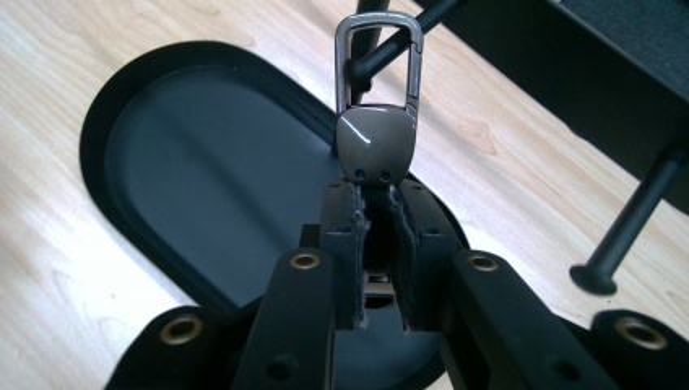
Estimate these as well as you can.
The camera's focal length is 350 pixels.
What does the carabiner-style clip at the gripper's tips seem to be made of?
It seems to be made of shiny, dark metal.

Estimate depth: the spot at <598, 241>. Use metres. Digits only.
0.284

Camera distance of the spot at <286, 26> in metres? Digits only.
0.300

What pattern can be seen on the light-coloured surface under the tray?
It has a wood-grain pattern.

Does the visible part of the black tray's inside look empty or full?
The visible part of the tray looks empty.

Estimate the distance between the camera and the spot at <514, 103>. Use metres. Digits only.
0.307

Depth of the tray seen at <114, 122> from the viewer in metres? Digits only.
0.263

